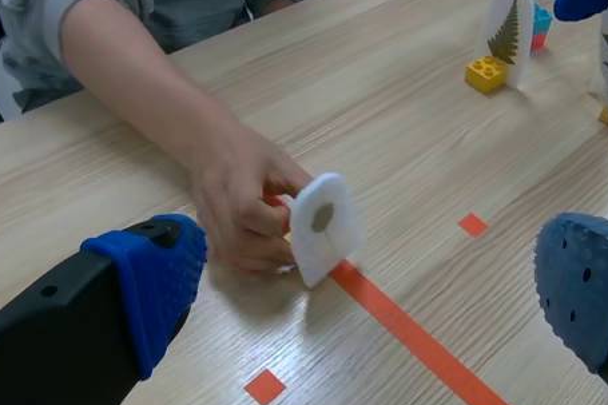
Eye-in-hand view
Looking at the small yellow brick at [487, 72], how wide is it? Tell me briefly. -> 0.042 metres
